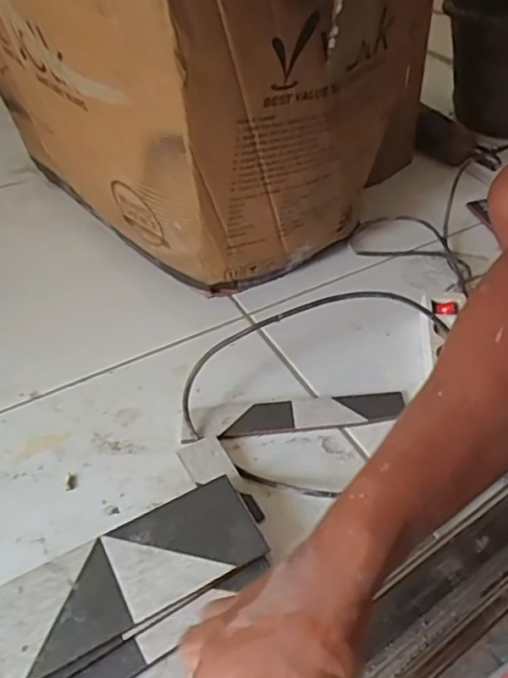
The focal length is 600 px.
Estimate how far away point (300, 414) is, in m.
0.659
